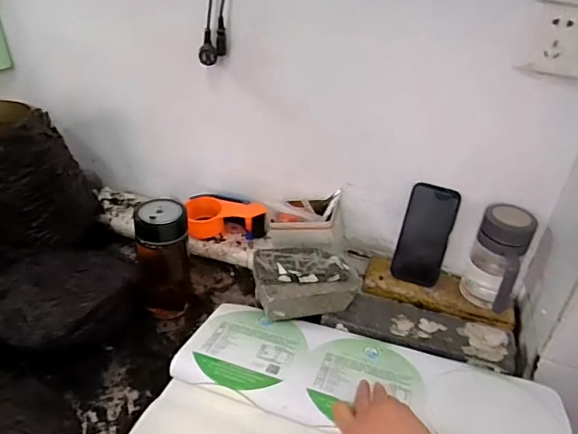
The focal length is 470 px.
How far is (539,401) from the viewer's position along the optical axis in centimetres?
59.0

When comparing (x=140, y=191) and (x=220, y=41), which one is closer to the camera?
(x=220, y=41)

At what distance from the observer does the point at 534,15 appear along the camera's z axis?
0.593m

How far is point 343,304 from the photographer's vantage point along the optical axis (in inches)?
28.20

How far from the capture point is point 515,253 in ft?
2.220

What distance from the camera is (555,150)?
0.660 metres

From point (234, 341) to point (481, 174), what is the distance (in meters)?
0.450

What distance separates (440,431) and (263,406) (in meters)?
0.215

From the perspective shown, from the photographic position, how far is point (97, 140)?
99.6 cm

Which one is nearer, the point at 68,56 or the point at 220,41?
the point at 220,41

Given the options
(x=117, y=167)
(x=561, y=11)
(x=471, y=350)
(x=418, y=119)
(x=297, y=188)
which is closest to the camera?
(x=561, y=11)

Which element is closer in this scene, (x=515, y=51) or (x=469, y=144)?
(x=515, y=51)

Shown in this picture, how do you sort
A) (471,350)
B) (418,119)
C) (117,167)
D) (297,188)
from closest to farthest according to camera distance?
(471,350) → (418,119) → (297,188) → (117,167)

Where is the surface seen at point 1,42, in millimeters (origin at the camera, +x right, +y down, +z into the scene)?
(-579, -350, 948)

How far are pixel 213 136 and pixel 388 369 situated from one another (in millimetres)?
501

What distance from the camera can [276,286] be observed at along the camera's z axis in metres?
0.699

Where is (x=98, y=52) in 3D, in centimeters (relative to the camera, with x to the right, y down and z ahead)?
(-36.3, -31.3, 89.8)

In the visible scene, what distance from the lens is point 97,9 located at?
85.2 cm

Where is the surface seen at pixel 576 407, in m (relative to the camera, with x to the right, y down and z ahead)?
(0.403, 0.267, 0.662)

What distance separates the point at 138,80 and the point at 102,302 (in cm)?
44.3

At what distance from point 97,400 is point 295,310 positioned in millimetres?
291

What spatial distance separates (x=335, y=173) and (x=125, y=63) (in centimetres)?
44.4

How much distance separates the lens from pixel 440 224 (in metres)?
0.779
